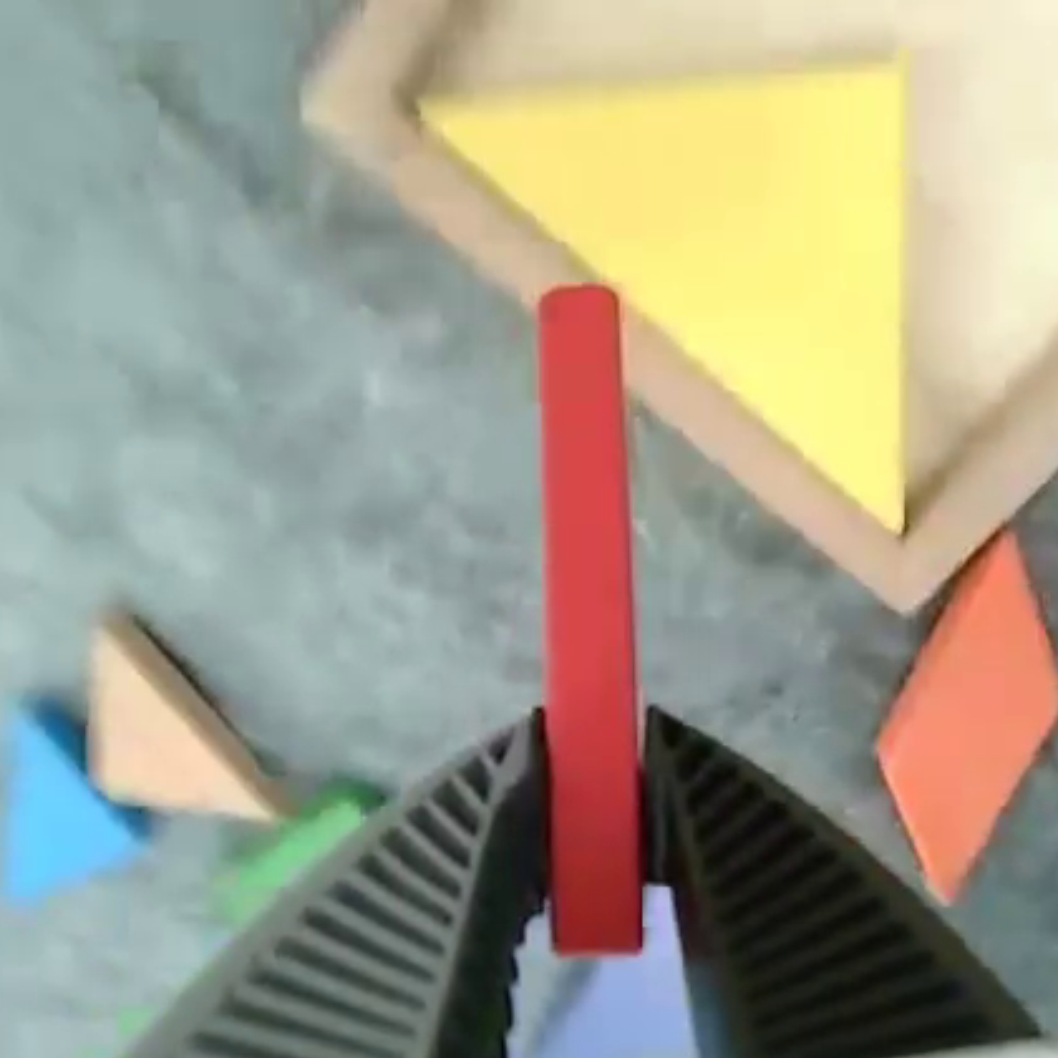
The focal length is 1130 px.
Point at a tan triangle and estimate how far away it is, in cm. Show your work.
Position in the image: (167, 731)
Edge pixels: (113, 799), (210, 704)
Span in the image = √((210 - 113)² + (799 - 704)²) = 136 px
Real span ≈ 2.5 cm
Distance = focal length × real span / span in the image = 1130 × 2.5 / 136 = 20.8 cm
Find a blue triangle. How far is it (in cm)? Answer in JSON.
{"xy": [54, 807], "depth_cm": 21.2}
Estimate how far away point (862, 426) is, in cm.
18.5
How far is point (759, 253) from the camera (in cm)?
17.3
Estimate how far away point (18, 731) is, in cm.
20.5
